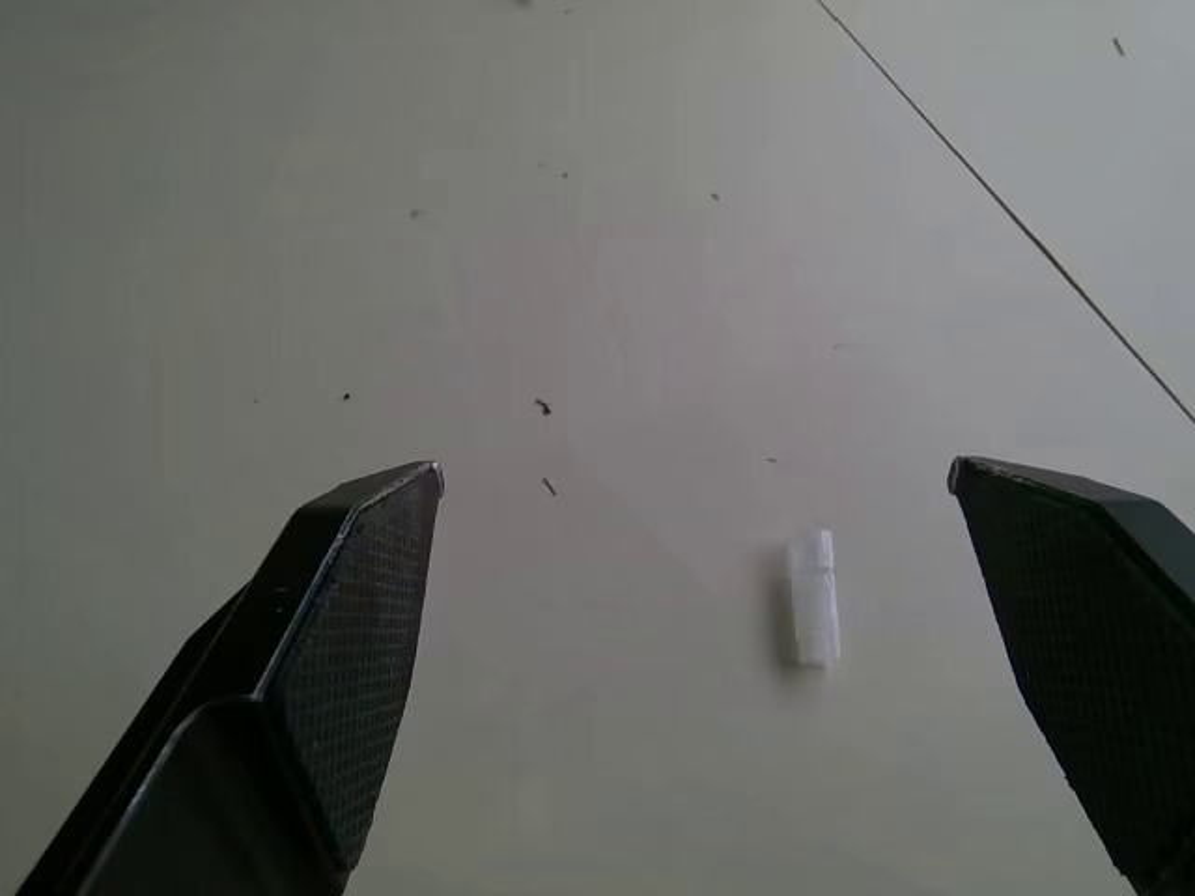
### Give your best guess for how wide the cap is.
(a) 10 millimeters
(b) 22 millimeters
(a) 10 millimeters

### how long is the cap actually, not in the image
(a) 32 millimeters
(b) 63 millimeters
(a) 32 millimeters

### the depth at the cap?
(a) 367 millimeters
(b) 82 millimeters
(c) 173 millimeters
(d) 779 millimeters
(c) 173 millimeters

